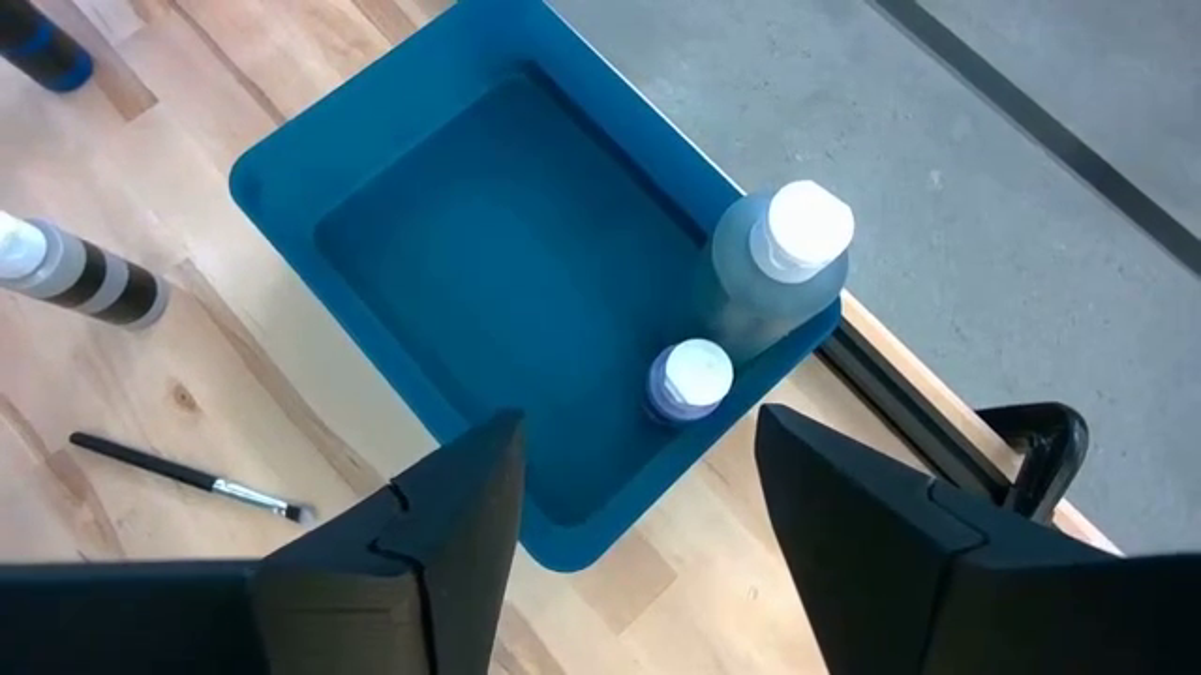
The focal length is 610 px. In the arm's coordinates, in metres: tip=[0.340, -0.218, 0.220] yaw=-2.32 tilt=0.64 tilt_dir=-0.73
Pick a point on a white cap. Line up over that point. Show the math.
White cap: pixel (689, 381)
Where the gripper would land: (623, 483)
Error right in the image ≈ 0.024 m
Error up in the image ≈ 0.036 m
Image right, in the arm's axes = (cos(yaw), sin(yaw)) = (cos(-2.32), sin(-2.32)) = (-0.681, -0.732)
Image up, in the arm's axes = (-sin(yaw), cos(yaw)) = (0.732, -0.681)
Move = error right × image right + error up × image up = 0.024 × (-0.681, -0.732) + 0.036 × (0.732, -0.681) = (0.010, -0.042) m
New position = tip + move = (0.340, -0.218) + (0.010, -0.042) = (0.350, -0.260) m
Distance to move = √(0.010² + (-0.042)²) = 0.043 m
Lined up before the move (within 0.02 m)? 0.043 ≥ 0.02, so no
